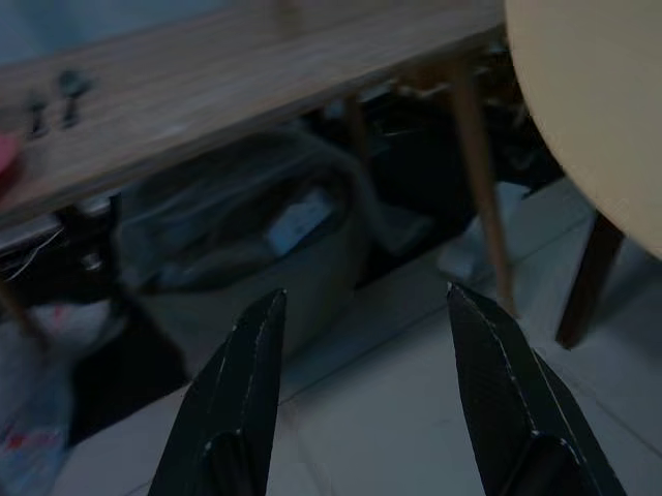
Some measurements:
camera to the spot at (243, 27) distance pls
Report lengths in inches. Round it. 29
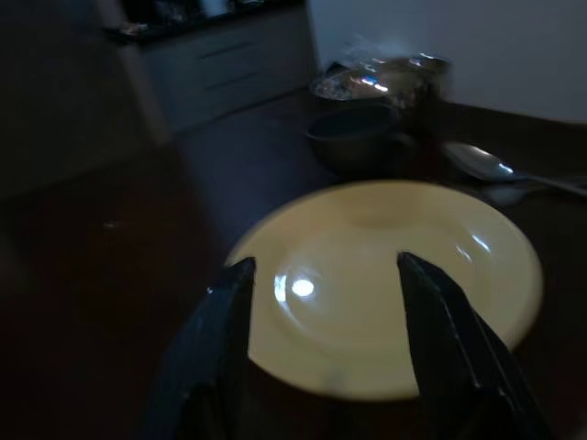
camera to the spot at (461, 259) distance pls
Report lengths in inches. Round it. 10
